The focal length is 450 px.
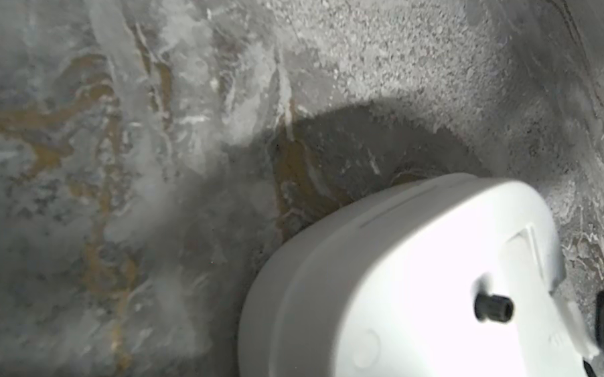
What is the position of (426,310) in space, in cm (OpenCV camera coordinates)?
(2.5, 2.3, 8.6)

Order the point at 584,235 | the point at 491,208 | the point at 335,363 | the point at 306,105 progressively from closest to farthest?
the point at 335,363, the point at 491,208, the point at 306,105, the point at 584,235

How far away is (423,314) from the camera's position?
8.6cm

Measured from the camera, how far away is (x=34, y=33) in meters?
0.090

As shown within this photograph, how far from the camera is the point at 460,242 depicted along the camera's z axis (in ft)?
0.306

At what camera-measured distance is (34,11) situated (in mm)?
91

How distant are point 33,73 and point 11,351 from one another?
0.047 metres

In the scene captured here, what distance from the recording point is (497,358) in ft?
0.319

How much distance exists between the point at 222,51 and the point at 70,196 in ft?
0.144

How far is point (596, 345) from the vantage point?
0.118m

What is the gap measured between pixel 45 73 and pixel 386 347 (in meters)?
0.079

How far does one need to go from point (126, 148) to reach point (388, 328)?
62mm

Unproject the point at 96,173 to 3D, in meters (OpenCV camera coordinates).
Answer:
(-0.039, -0.002, 0.094)

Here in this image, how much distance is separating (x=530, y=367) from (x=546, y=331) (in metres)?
0.010

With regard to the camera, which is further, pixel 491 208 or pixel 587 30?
pixel 587 30

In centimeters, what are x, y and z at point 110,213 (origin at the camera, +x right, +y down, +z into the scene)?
(-3.7, 0.5, 9.4)

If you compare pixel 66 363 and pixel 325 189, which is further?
pixel 325 189

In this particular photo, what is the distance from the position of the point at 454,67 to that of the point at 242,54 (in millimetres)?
79

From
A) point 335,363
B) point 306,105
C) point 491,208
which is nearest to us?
point 335,363

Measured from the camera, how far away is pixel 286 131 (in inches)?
4.57

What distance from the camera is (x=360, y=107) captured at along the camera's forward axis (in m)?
0.129

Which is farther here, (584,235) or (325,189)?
(584,235)

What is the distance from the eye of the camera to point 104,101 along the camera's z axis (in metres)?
0.095
